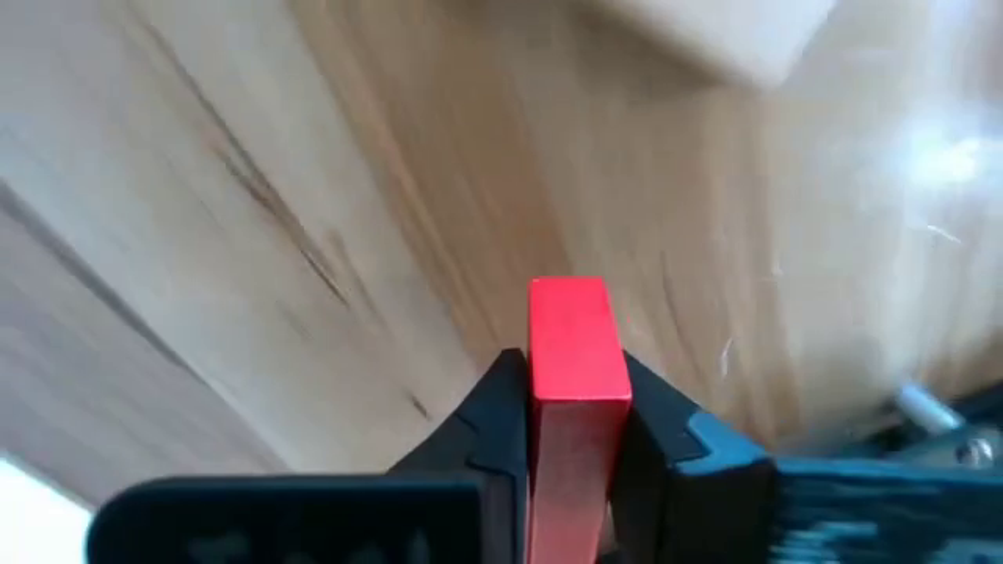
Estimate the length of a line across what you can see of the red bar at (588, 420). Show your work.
True size ≈ 1.4 cm
Opposite edges: (534, 420), (625, 421)
Size in the image = sqrt((625 - 534)^2 + (421 - 420)^2) = 91 px
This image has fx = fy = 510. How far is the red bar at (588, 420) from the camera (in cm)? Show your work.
Depth = focal length * true size / size in the image = 510 * 1.4 / 91 = 7.8 cm
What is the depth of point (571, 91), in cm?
10.2
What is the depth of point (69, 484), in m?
0.121
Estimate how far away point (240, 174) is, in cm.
9.5
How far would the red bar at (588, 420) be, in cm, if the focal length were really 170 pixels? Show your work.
Depth = focal length * true size / size in the image = 170 * 1.4 / 91 = 2.6 cm
